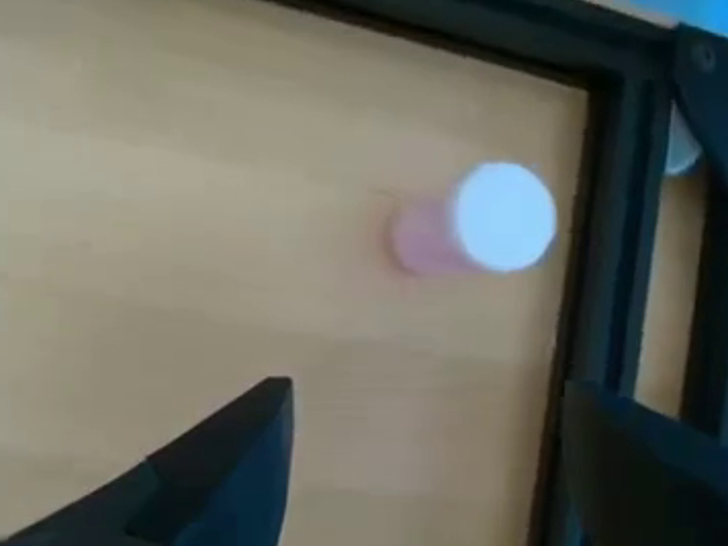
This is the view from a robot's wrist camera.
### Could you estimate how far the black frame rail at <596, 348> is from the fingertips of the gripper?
Estimated at 5.3 inches.

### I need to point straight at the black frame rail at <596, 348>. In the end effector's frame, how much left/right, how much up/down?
The sideways and vertical offset from the gripper's axis to the black frame rail at <596, 348> is 2.7 inches right and 1.5 inches down.

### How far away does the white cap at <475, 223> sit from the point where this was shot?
That's 6.4 inches.

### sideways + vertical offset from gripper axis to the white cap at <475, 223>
Move the gripper 0.7 inches right and 0.7 inches up.

